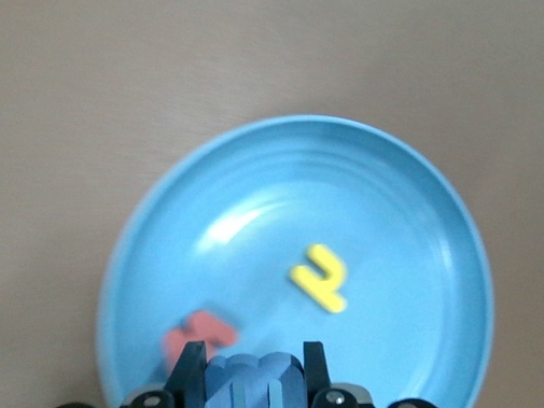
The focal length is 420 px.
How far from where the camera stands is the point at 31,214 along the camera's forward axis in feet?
0.648

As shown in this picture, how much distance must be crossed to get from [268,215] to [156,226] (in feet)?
0.187

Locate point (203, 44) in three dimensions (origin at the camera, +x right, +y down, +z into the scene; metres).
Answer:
(-0.036, -0.084, 0.222)

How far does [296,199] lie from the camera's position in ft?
0.729

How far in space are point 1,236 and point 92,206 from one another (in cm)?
4.1

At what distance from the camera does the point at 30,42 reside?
203mm

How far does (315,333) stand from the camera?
22.0 cm

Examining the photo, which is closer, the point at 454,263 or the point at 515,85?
the point at 454,263

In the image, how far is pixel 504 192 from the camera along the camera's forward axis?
0.261 metres

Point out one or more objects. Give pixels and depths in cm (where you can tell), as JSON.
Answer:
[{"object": "yellow letter", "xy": [321, 278], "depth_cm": 21.9}, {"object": "blue plate", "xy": [387, 196], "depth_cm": 23.0}, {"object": "red letter", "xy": [196, 336]}]

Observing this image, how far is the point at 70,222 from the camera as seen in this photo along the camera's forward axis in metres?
0.201

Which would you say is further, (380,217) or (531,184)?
(531,184)

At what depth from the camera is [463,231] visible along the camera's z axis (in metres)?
0.225

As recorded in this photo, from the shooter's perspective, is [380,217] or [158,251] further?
[380,217]

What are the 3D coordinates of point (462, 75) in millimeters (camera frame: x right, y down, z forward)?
(120, -81, 259)

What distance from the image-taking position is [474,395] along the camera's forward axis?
215 millimetres

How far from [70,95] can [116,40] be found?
3.6 centimetres

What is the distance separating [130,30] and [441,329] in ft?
0.760
